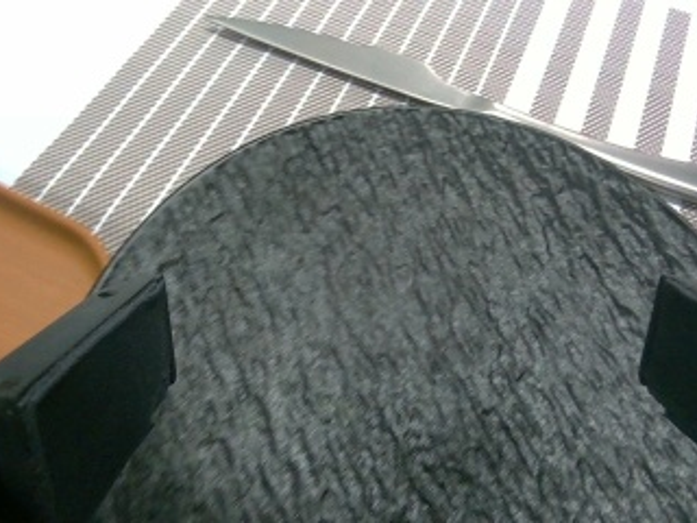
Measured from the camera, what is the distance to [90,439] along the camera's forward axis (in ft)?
0.22

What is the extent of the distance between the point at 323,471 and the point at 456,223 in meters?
0.09

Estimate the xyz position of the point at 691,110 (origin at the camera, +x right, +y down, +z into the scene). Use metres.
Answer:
(0.150, -0.066, 0.201)

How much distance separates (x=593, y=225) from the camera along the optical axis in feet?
0.51

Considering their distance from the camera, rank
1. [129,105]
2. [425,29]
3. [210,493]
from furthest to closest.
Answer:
[425,29]
[129,105]
[210,493]

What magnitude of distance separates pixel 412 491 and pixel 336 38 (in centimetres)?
17.9

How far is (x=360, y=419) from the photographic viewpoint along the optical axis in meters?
0.14

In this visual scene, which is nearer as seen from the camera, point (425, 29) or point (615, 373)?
point (615, 373)

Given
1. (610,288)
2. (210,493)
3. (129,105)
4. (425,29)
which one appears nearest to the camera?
(210,493)

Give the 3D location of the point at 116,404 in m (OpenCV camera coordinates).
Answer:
(-0.035, 0.022, 0.072)

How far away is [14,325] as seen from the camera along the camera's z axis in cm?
15.0

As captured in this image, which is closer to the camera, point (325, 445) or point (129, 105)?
point (325, 445)

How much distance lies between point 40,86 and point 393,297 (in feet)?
0.55

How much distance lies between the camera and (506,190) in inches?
6.29

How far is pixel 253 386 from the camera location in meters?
0.14

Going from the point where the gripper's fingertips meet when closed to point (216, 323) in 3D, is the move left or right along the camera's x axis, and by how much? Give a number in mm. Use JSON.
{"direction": "left", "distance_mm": 50}

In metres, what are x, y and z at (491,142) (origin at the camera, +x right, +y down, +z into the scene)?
(0.050, -0.041, 0.163)

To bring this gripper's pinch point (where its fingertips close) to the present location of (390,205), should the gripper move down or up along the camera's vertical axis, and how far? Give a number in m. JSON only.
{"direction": "up", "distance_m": 0.025}

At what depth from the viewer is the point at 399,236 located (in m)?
0.15

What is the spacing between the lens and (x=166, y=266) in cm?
14.2

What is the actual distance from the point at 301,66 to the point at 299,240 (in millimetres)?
92

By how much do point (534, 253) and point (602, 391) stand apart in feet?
0.15

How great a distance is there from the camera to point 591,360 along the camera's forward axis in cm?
14.2

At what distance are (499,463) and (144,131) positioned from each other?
0.561 feet

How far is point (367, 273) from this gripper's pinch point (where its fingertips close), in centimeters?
3.9

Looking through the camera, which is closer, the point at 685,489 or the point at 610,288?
the point at 685,489

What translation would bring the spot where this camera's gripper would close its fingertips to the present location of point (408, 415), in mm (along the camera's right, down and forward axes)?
(6, 38, 24)
